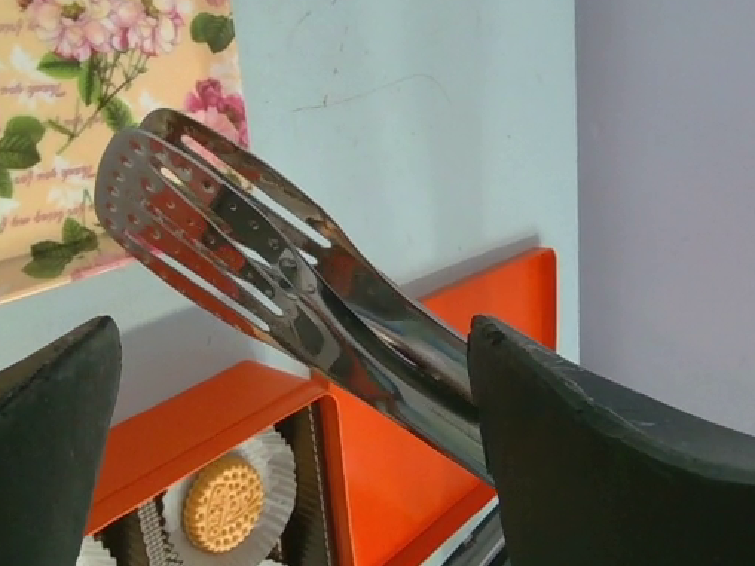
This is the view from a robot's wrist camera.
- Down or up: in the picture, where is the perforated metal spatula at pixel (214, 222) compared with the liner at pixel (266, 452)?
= up
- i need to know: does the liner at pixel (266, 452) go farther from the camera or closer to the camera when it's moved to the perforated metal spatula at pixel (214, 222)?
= closer
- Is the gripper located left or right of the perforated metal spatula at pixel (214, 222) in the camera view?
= right
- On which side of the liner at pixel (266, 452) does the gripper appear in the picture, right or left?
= right
